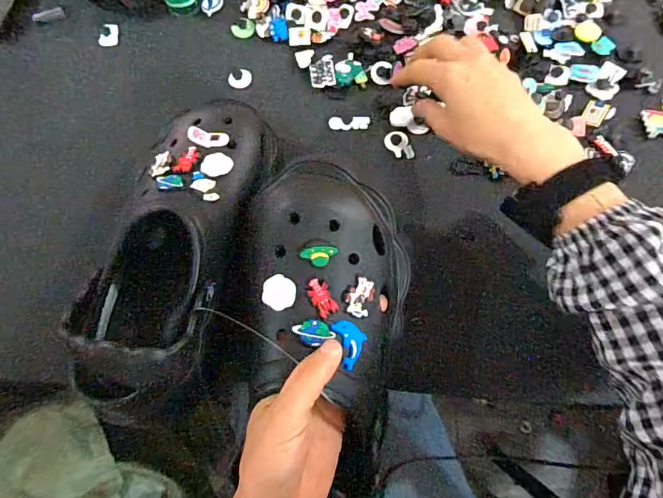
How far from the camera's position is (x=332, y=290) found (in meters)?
0.287

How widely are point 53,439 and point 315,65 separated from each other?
642 mm

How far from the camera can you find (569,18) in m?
0.481

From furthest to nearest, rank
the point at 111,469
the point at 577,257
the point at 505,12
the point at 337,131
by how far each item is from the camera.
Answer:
the point at 111,469 > the point at 505,12 > the point at 337,131 > the point at 577,257

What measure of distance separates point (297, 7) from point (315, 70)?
0.301 ft

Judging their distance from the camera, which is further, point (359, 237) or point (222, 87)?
point (222, 87)

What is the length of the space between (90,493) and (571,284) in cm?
68.2

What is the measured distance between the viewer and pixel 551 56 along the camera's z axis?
18.20 inches

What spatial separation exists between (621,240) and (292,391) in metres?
0.225

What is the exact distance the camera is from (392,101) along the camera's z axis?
1.456ft

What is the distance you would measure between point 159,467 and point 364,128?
587 mm

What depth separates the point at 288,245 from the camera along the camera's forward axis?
0.287 meters

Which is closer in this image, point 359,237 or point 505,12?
point 359,237

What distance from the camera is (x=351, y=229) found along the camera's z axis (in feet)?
0.969

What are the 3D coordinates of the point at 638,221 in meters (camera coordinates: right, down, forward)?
(0.191, -0.017, 0.273)

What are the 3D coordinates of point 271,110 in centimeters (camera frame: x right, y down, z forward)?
(-6.4, -14.6, 45.2)

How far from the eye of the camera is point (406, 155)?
43.1 centimetres

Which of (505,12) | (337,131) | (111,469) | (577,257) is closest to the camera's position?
(577,257)

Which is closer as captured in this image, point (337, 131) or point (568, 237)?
point (568, 237)

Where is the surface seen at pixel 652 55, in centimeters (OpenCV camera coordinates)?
(33.7, -20.4, 46.3)

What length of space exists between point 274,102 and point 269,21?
0.106 meters

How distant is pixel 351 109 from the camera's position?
1.465 feet

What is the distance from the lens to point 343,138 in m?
0.441
